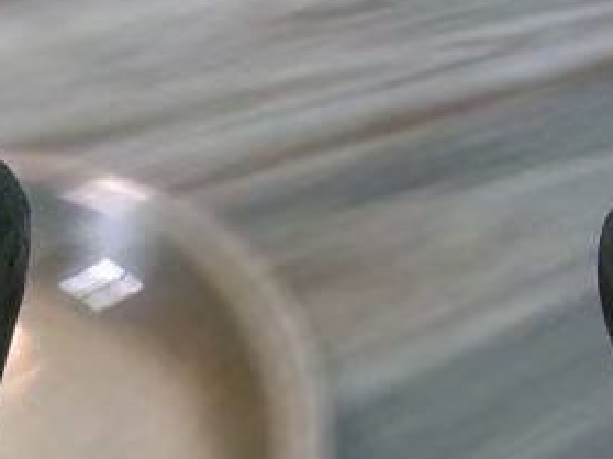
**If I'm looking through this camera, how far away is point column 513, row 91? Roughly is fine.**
Roughly 11in.

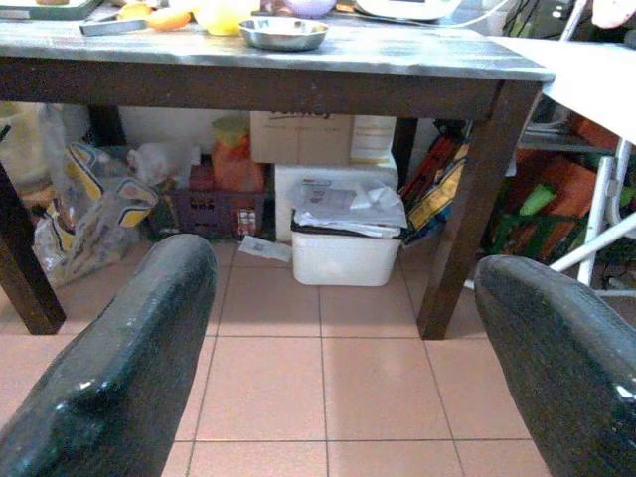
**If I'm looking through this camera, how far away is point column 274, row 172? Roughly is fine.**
Roughly 43in.

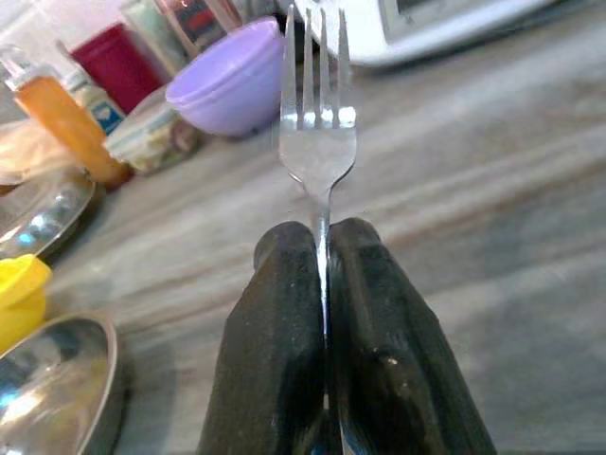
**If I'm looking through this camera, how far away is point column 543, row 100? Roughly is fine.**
Roughly 7in.

